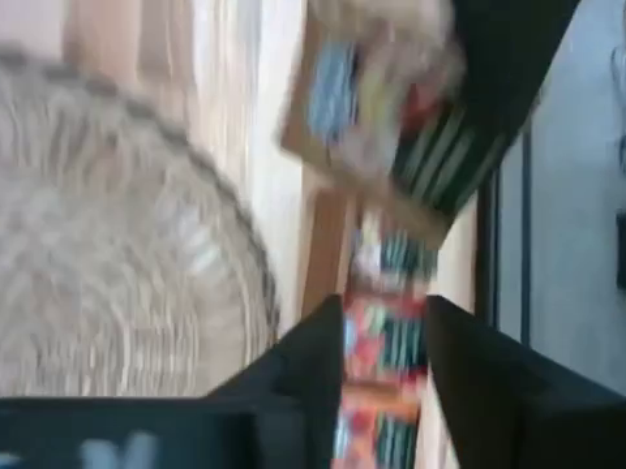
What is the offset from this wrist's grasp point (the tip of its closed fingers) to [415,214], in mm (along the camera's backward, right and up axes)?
(-29, 15, 26)

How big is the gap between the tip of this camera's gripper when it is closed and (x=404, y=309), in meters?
0.224

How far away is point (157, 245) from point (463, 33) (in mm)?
247

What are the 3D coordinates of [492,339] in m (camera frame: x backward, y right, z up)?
(-0.077, 0.034, -0.020)

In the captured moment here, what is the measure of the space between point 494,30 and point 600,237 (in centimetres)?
262.5

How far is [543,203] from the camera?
1948 millimetres

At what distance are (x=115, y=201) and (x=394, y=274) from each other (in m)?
0.202

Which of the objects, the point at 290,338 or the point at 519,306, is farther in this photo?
the point at 519,306

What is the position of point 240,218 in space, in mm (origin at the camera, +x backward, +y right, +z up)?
(-326, -54, 12)

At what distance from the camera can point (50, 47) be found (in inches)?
10.73

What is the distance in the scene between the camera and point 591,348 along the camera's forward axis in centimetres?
212.6

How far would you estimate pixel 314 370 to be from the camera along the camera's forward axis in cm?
6.7

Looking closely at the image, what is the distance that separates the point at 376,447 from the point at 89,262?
0.238 metres

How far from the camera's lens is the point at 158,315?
0.294 m

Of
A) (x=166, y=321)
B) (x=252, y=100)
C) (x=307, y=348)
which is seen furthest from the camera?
(x=252, y=100)

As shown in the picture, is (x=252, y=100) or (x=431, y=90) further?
(x=252, y=100)

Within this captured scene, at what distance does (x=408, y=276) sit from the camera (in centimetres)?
32.5

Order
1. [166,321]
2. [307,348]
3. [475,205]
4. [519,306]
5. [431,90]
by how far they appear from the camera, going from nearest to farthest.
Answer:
[307,348] → [431,90] → [166,321] → [475,205] → [519,306]

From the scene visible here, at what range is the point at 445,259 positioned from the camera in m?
0.442

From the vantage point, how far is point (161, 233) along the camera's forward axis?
298 millimetres

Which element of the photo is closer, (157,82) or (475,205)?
(157,82)

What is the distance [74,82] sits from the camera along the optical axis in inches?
10.85

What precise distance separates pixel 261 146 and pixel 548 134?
6.829 feet

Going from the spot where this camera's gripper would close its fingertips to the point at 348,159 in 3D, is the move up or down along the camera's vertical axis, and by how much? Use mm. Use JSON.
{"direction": "up", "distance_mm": 44}

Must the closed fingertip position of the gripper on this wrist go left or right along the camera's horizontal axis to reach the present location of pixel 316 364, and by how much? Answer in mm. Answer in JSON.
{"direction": "left", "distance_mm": 18}

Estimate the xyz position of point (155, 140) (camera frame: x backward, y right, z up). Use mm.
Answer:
(-298, -106, 64)

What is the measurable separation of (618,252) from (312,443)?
2.874 meters
